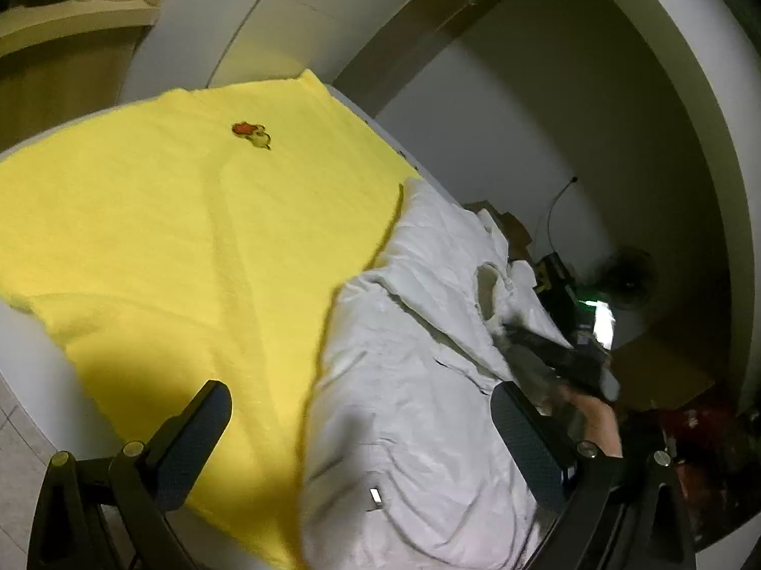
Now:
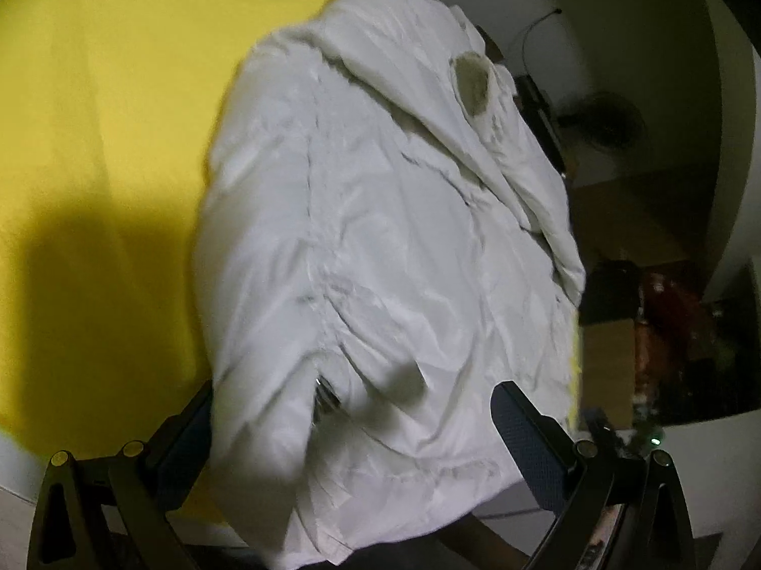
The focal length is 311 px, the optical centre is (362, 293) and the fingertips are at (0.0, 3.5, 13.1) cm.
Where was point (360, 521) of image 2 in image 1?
out of view
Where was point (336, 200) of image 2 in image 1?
[393, 391]
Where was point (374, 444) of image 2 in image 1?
[403, 538]
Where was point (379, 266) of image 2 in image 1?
[415, 432]
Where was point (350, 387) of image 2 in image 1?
[392, 497]
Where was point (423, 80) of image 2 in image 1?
[451, 303]
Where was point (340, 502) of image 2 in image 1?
[379, 564]
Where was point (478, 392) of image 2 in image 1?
[483, 522]
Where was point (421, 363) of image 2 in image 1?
[441, 493]
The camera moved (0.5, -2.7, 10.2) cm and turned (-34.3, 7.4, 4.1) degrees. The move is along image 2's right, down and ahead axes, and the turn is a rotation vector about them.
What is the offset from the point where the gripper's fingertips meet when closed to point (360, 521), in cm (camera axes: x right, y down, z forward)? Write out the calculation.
Match in image 1: out of view, so can't triangulate
Estimated depth: about 11.8 cm
Right of the camera: about -0.1 cm
Down from the camera: about 10.8 cm
From the fingertips = (right, down, depth) - fingertips = (-0.1, 10.8, 11.8) - (0.0, 3.5, 13.1) = (-0.1, 7.3, -1.3) cm
Would the fingertips close on that exact spot? no
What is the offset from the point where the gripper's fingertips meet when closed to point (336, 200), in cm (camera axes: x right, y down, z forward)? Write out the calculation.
Match in image 1: (393, 391)
Lens distortion: too large to triangulate
Estimated depth: about 13.9 cm
Right of the camera = (x - centre x) * depth / focal length = (336 - 362) * 13.9 / 311 = -1.2 cm
Down from the camera = (y - centre y) * depth / focal length = (200 - 293) * 13.9 / 311 = -4.2 cm
From the fingertips = (right, down, depth) - fingertips = (-1.2, -4.2, 13.9) - (0.0, 3.5, 13.1) = (-1.2, -7.7, 0.8) cm
Would the fingertips close on that exact spot? no
